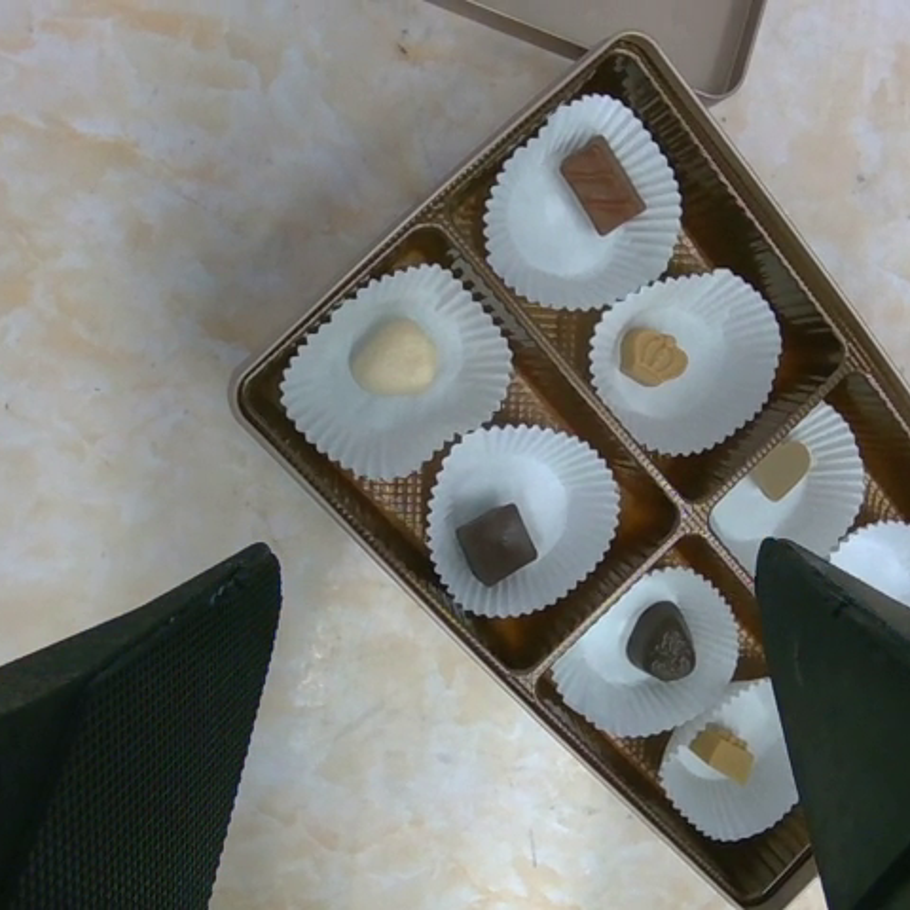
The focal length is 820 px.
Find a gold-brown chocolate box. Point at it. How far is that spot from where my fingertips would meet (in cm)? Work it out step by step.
Where the fingertips would meet: at (517, 562), depth: about 14.9 cm
Gold-brown chocolate box: at (742, 237), depth: about 33.1 cm
Ahead = object depth - fingertip depth = 33.1 - 14.9 = 18.2 cm
Right of the fingertips: about 9.1 cm
Down from the fingertips: about -10.7 cm
Distance = sqrt(ahead^2 + right^2 + down^2) = sqrt(18.2^2 + 9.1^2 + (-10.7)^2) = 23.0 cm
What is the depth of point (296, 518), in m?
0.338
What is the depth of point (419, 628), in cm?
35.7
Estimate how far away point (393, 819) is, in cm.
36.5
